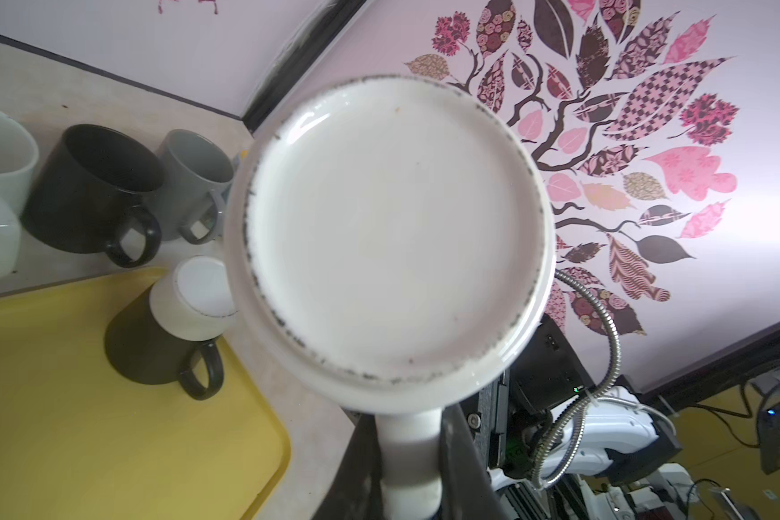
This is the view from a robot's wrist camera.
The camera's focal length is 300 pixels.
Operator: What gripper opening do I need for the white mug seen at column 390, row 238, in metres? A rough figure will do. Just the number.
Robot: 0.07
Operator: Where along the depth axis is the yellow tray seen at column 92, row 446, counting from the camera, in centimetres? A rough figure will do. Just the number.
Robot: 24
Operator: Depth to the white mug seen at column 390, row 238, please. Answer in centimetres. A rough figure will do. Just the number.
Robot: 7
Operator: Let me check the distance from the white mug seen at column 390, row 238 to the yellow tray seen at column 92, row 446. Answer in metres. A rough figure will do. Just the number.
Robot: 0.34
